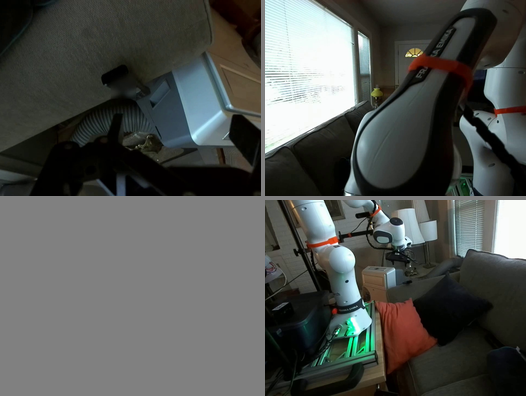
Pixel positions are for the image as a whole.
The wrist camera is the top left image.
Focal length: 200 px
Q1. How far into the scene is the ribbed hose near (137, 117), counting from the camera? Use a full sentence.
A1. From the lens, the ribbed hose near (137, 117) is about 79.5 cm away.

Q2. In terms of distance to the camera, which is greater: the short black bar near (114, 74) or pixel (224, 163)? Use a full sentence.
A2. Of the short black bar near (114, 74) and pixel (224, 163), the one sitting further away is pixel (224, 163).

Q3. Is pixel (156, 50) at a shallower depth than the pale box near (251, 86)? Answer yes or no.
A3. Yes

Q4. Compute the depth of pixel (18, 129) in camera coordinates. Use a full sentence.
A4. The distance from the camera to pixel (18, 129) is 48.3 cm.

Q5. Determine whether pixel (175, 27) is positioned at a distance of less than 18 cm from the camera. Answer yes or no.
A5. No

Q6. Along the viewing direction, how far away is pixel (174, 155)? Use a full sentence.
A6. The z-distance from the camera to pixel (174, 155) is 131.6 cm.

